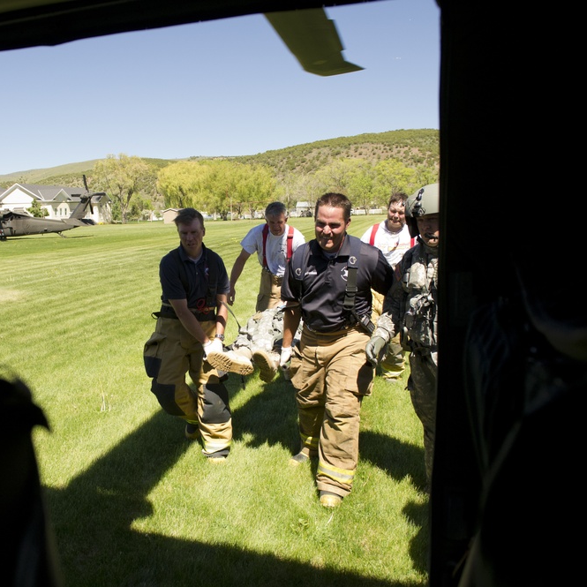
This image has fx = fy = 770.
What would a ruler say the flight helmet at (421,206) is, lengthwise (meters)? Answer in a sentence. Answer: The estimate for the length of the flight helmet at (421,206) is 0.30 metres.
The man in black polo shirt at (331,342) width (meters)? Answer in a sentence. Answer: The man in black polo shirt at (331,342) is approximately 0.47 metres in width.
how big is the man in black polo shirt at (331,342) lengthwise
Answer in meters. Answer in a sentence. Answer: At its longest, the man in black polo shirt at (331,342) measures roughly 1.77 metres.
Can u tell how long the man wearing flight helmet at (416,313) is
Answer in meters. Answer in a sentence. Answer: The maximum extent of the man wearing flight helmet at (416,313) is roughly 1.67 metres.
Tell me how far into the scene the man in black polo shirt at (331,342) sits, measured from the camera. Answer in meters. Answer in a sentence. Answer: The camera sees the man in black polo shirt at (331,342) at a depth of 4.39 metres.
